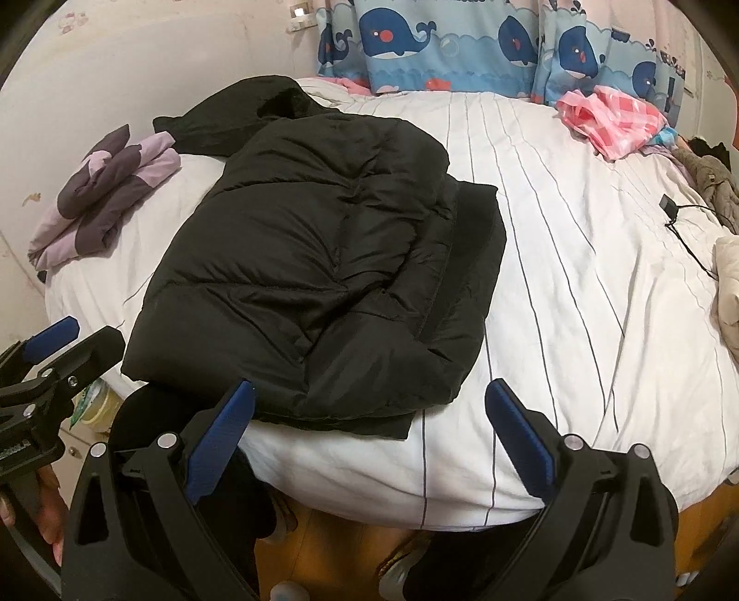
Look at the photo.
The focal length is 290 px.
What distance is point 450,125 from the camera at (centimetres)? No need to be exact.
64
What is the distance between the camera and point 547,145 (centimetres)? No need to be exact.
52
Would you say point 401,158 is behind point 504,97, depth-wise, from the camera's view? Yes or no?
No.
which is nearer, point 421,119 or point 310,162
point 310,162
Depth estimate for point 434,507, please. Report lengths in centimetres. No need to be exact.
19
